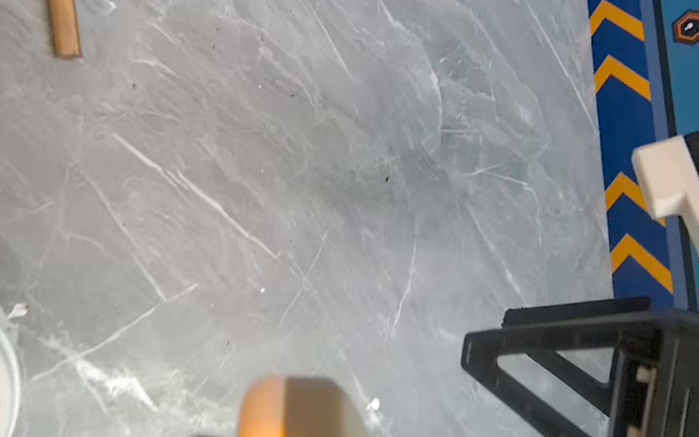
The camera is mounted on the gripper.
Q1. Distance of point 525,81 from the lens?
A1. 24.0 in

Q2. Distance of point 2,75 from the lens?
A2. 9.4 in

Q3. Distance of point 295,143 from the lens?
A3. 14.3 in

Q4. Distance of point 285,295 from the lens?
A4. 13.9 in

Q5. Distance of point 131,410 from the lens?
A5. 10.9 in

